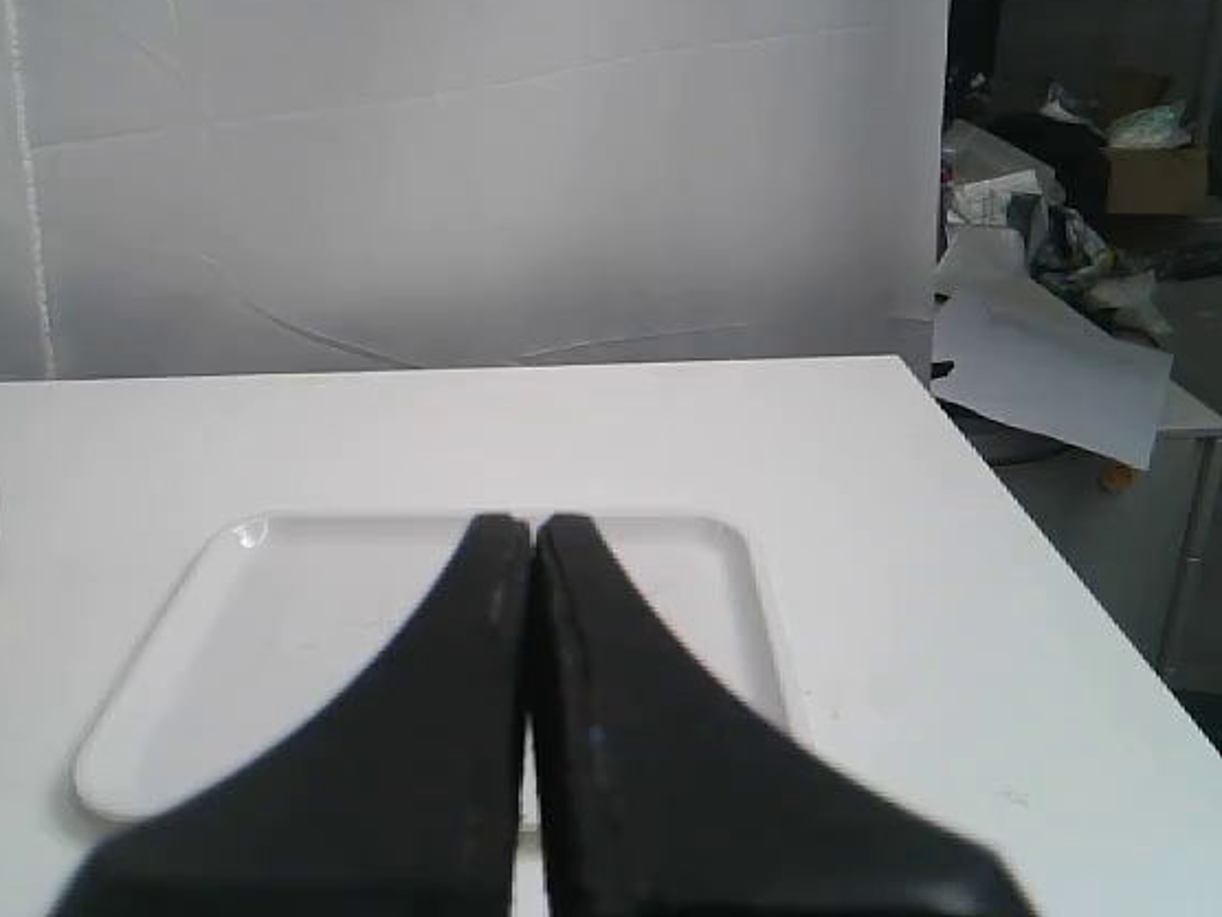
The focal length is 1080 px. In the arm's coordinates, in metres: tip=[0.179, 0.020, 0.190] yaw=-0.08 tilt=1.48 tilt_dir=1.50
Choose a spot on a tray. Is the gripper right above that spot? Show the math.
Tray: pixel (282, 610)
Where the gripper would land: below the image
Offset right in the image ≈ -0.113 m
Offset up in the image ≈ 0.297 m
Image right, in the arm's axes = (cos(yaw), sin(yaw)) = (cos(-0.08), sin(-0.08)) = (0.997, -0.080)
Image up, in the arm's axes = (-sin(yaw), cos(yaw)) = (0.080, 0.997)
Move = offset right × image right + offset up × image up = -0.113 × (0.997, -0.080) + 0.297 × (0.080, 0.997) = (-0.089, 0.305) m
Target = tip + move = (0.179, 0.020) + (-0.089, 0.305) = (0.090, 0.325) m
Length of the move = √((-0.089)² + 0.305²) = 0.318 m
Lined up (within 0.02 m)? 0.318 ≥ 0.02, so no
